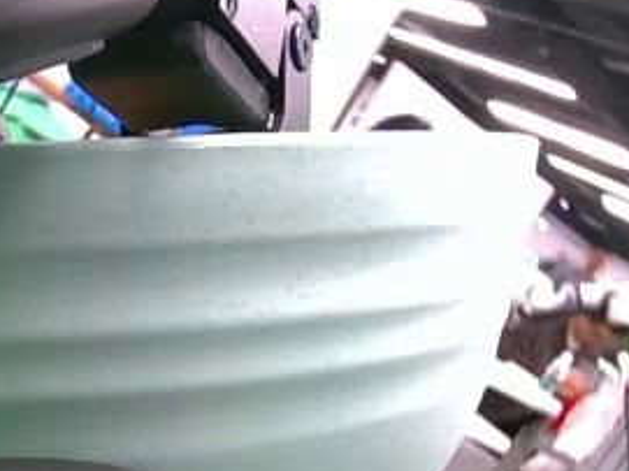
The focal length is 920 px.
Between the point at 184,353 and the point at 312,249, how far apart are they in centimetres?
1.9

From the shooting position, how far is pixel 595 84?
20.952 feet

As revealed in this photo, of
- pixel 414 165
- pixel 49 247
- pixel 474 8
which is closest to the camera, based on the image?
pixel 49 247

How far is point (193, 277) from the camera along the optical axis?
0.100 m

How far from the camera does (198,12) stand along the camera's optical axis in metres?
0.108

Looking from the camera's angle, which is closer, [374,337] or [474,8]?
[374,337]

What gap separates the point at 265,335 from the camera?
0.107 m

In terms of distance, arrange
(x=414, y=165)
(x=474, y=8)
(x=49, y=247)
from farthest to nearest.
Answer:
1. (x=474, y=8)
2. (x=414, y=165)
3. (x=49, y=247)

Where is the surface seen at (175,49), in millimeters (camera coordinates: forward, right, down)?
(108, -17, -22)

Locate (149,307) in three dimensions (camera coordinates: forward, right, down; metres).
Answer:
(0.099, -0.018, 0.008)

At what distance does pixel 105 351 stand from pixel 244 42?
0.043 meters

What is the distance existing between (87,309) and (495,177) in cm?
6.0

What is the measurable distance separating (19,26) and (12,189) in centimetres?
3.1

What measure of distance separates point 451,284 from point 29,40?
0.074 metres

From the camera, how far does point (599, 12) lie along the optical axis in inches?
233.20

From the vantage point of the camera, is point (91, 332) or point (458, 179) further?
point (458, 179)

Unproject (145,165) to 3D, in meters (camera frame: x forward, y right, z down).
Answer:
(0.096, -0.018, -0.007)

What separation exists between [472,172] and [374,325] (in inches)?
0.96

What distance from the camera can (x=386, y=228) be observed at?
11.3cm

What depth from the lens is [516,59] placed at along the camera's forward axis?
651.5cm

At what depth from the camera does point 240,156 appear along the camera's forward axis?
10.0 centimetres

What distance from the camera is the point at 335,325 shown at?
0.370 feet
